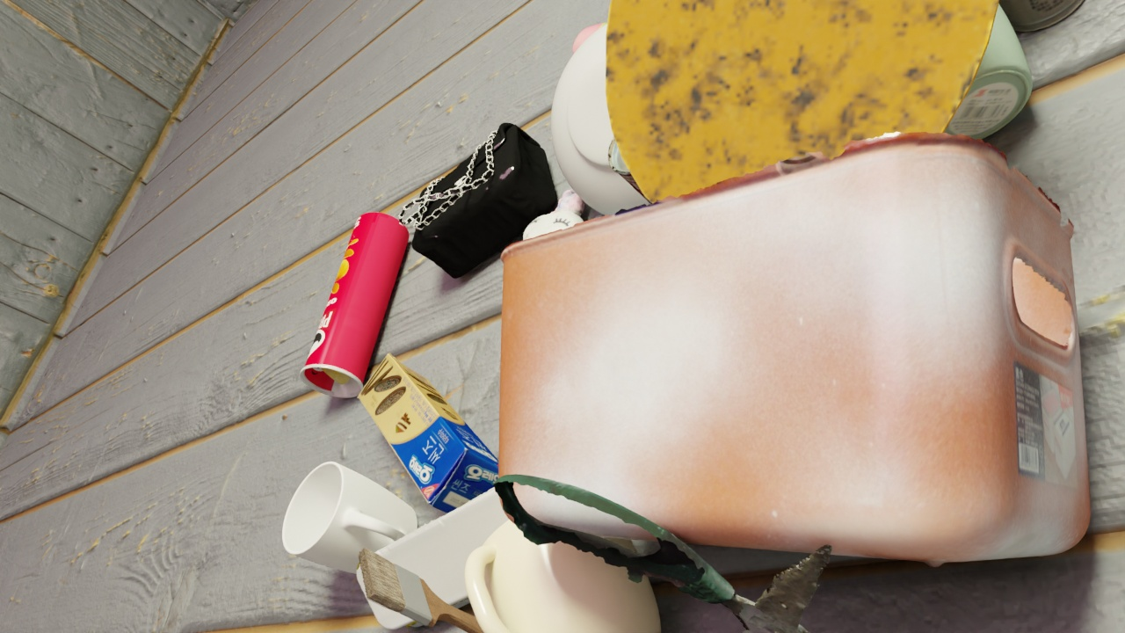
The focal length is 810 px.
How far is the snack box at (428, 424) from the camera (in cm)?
72.2
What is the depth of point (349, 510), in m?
0.647
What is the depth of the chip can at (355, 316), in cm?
94.4
